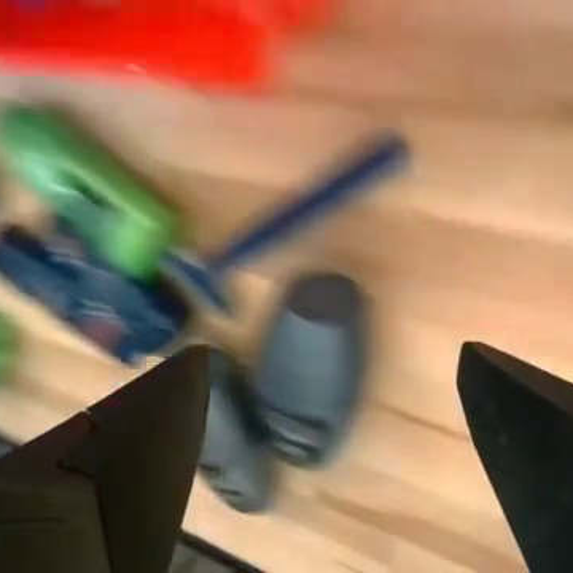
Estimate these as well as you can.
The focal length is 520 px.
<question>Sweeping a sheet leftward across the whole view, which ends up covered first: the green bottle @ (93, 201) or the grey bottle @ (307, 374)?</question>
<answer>The grey bottle</answer>
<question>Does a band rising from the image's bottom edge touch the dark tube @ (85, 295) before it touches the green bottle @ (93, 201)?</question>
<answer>Yes</answer>
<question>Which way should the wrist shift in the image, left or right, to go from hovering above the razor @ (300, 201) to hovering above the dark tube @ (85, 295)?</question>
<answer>Left</answer>
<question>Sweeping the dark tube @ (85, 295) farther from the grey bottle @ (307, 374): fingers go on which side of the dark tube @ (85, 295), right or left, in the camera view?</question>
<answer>Right</answer>
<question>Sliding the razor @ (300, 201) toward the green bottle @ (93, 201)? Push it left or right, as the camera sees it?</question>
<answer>Left</answer>
